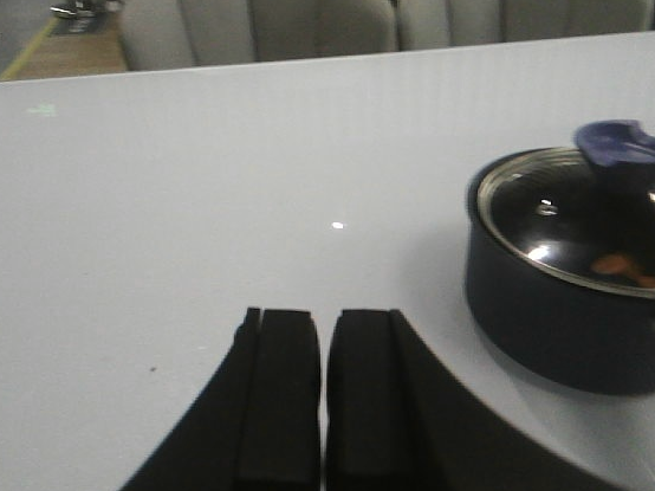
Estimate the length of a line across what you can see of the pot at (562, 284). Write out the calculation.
Actual size ≈ 16.1 cm
Edge pixels: (584, 127), (584, 389)
Size in pixels = 389 − 127 = 262 px
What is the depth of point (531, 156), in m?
0.441
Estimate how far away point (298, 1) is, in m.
1.097
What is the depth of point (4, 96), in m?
0.776
